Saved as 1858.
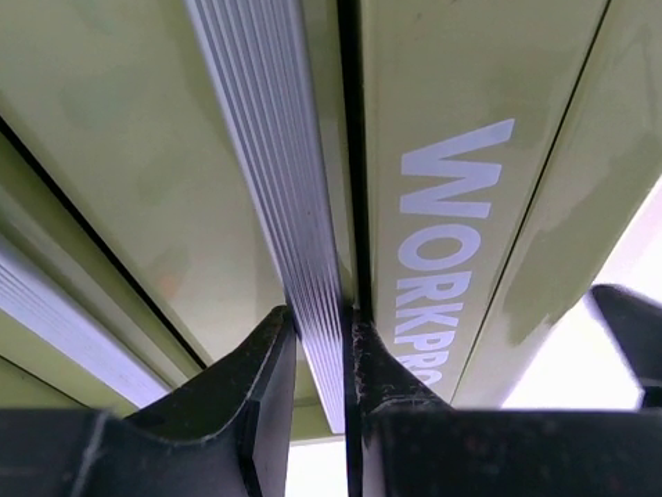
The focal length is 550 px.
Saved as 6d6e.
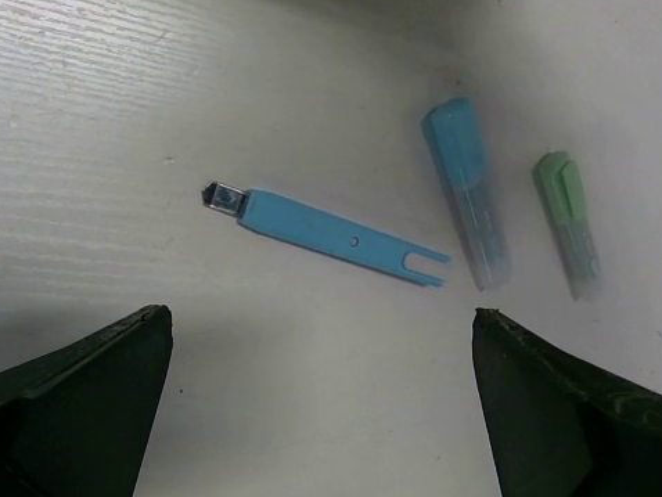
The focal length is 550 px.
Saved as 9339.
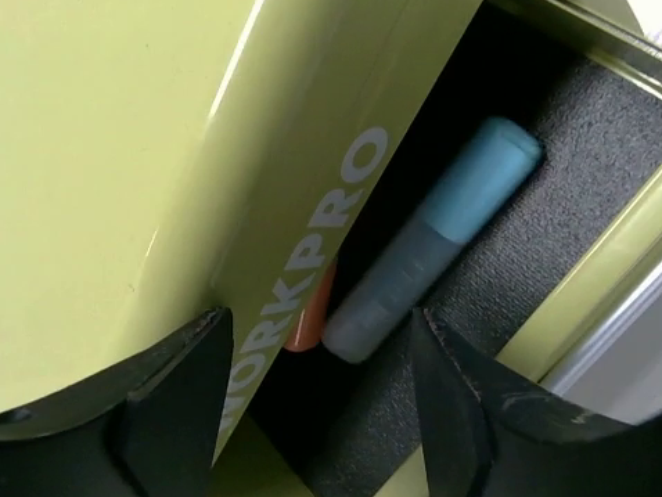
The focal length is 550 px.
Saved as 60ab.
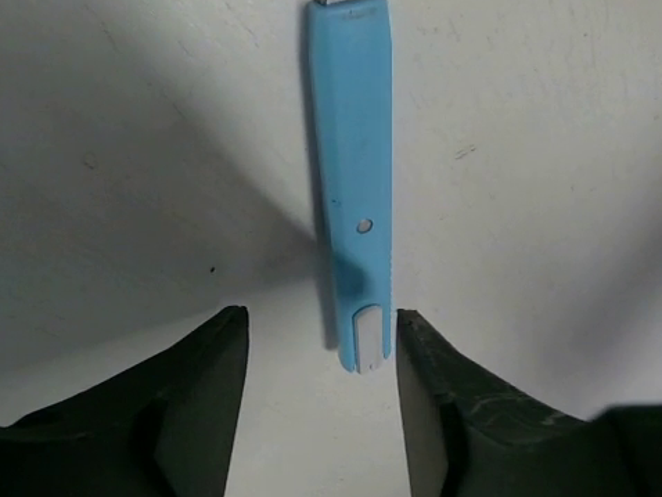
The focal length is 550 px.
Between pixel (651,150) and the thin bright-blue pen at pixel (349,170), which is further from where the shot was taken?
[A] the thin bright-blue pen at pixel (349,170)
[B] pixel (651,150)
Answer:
[B]
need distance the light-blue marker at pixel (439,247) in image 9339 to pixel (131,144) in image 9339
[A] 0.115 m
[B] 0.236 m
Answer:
[A]
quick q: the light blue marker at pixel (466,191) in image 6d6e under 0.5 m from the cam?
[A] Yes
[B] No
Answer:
[A]
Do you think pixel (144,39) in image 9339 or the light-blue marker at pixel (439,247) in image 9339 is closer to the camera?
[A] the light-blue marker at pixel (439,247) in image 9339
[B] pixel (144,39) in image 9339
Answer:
[B]
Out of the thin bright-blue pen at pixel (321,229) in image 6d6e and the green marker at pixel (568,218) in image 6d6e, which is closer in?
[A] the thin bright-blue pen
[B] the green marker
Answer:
[A]
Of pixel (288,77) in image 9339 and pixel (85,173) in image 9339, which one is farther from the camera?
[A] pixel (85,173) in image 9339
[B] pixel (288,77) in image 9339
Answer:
[A]
